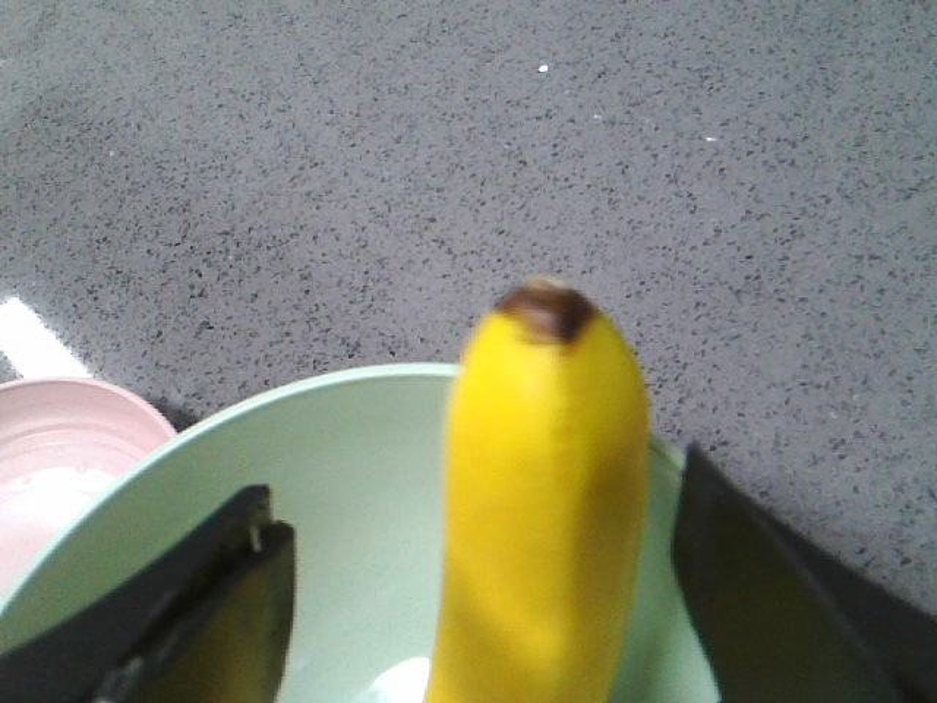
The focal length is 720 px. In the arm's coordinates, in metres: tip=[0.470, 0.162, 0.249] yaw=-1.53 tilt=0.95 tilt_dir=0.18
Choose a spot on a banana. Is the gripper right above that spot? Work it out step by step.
Banana: at (549, 500)
Going straight down, the gripper lands at: (483, 534)
Offset right in the image: about 0.011 m
Offset up in the image: about 0.003 m
Image right, in the arm's axes = (cos(yaw), sin(yaw)) = (cos(-1.53), sin(-1.53)) = (0.041, -0.999)
Image up, in the arm's axes = (-sin(yaw), cos(yaw)) = (0.999, 0.041)
Move = offset right * image right + offset up * image up = 0.011 * (0.041, -0.999) + 0.003 * (0.999, 0.041) = (0.003, -0.011) m
Goal = tip + move = (0.470, 0.162) + (0.003, -0.011) = (0.473, 0.151) m
Length of the move = sqrt(0.003^2 + (-0.011)^2) = 0.011 m
Lined up (within 0.02 m)? 0.011 < 0.02, so yes
